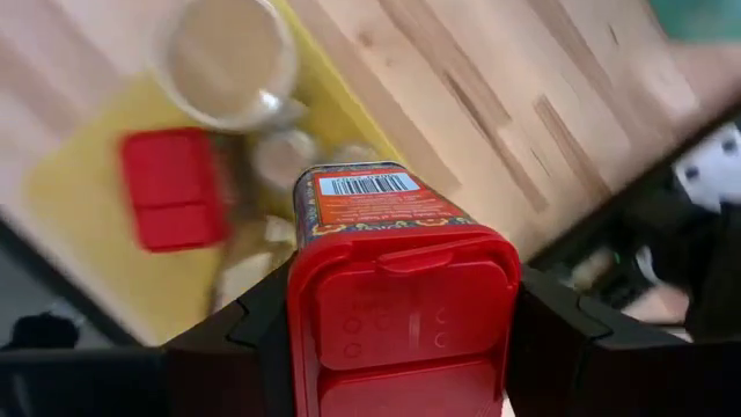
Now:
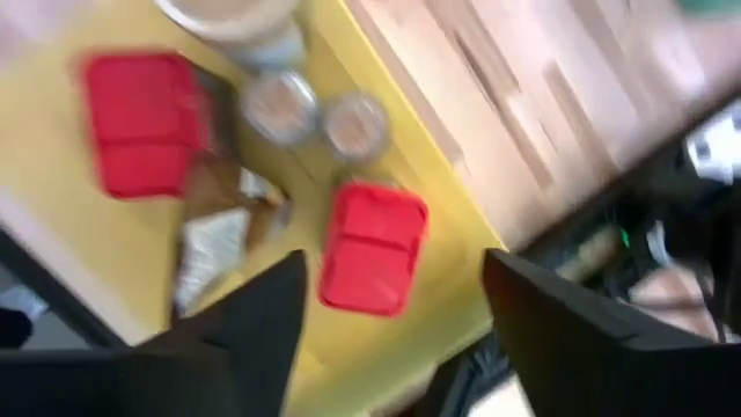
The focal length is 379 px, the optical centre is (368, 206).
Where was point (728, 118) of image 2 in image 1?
[717, 143]
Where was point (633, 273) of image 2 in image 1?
[628, 291]
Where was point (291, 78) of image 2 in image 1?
[294, 135]
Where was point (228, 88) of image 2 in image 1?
[242, 138]
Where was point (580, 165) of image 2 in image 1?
[573, 187]
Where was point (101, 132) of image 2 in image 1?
[136, 200]
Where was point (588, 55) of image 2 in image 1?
[577, 85]
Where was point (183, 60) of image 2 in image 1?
[199, 133]
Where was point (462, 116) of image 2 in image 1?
[457, 149]
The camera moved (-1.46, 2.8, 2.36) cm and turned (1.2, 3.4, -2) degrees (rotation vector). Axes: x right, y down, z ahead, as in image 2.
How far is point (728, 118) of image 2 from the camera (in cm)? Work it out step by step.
Match in image 1: (717, 143)
Lens distortion: small
With the camera's turn undone = (717, 143) rotated by (-1.2, -3.4, 2) degrees = (678, 165)
Disparity in x = 678 - 728 = -50 px
Pixels from centre = 678 - 368 = 310 px
Depth = (focal length * move right - pixels from centre * move ahead) / disparity = (379 * (-1.46) - 310 * 2.36) / (-50) = (-553.34 - 731.6) / (-50) = -1284.94 / (-50) = 25.7 cm
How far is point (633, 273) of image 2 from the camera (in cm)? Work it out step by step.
Match in image 1: (628, 291)
Lens distortion: small
With the camera's turn undone = (628, 291) rotated by (-1.2, -3.4, 2) degrees = (594, 304)
Disparity in x = 594 - 633 = -39 px
Pixels from centre = 594 - 368 = 226 px
Depth = (focal length * move right - pixels from centre * move ahead) / disparity = (379 * (-1.46) - 226 * 2.36) / (-39) = (-553.34 - 533.36) / (-39) = -1086.7 / (-39) = 27.9 cm
